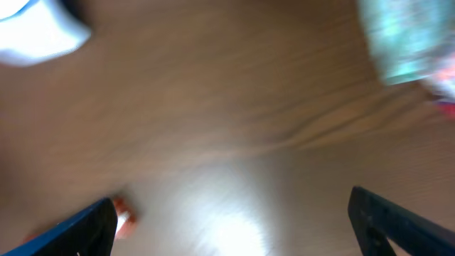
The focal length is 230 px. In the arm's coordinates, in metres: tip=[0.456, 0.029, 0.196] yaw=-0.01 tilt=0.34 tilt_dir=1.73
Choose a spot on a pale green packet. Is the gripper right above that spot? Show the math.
Pale green packet: pixel (408, 24)
Where the gripper would land: (235, 139)
Gap right in the image ≈ 0.182 m
Gap up in the image ≈ 0.131 m
Image right, in the arm's axes = (cos(yaw), sin(yaw)) = (cos(-0.01), sin(-0.01)) = (1.000, -0.010)
Image up, in the arm's axes = (-sin(yaw), cos(yaw)) = (0.010, 1.000)
Move = gap right × image right + gap up × image up = 0.182 × (1.000, -0.010) + 0.131 × (0.010, 1.000) = (0.183, 0.129) m
Goal = tip + move = (0.456, 0.029) + (0.183, 0.129) = (0.639, 0.158) m
Distance to move = √(0.183² + 0.129²) = 0.224 m
Lined up (within 0.02 m)? 0.224 ≥ 0.02, so no
